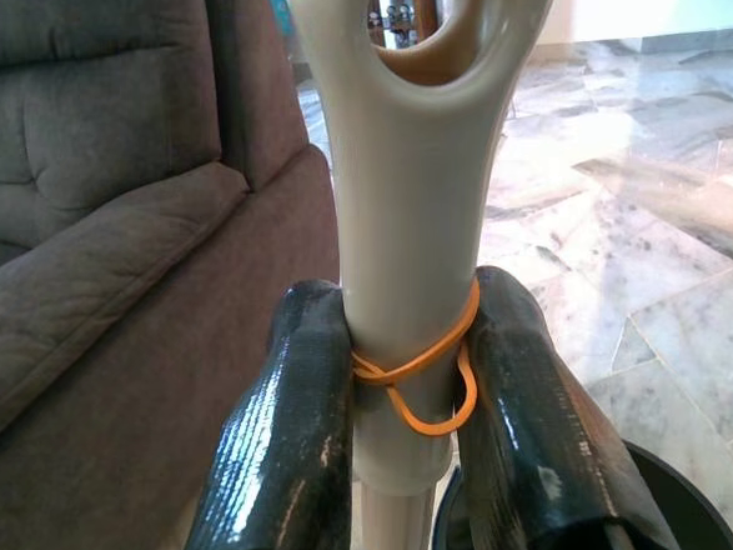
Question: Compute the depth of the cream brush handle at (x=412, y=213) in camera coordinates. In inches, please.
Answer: 2.5 in

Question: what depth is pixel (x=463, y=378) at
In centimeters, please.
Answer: 7.7 cm

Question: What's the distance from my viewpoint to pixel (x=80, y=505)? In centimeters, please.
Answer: 62.6 cm

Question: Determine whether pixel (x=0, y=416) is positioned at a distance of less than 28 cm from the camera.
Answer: no

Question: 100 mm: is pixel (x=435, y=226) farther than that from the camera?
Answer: no

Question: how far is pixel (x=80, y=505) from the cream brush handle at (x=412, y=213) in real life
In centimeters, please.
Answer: 73.0 cm

